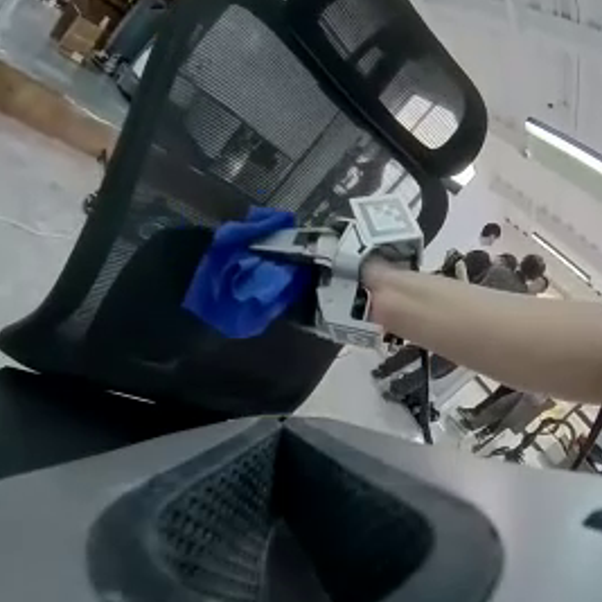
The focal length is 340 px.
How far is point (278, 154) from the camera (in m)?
0.418
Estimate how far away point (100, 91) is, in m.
2.482
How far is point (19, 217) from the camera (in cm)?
119.6
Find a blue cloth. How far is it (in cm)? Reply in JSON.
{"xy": [237, 291], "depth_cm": 34.1}
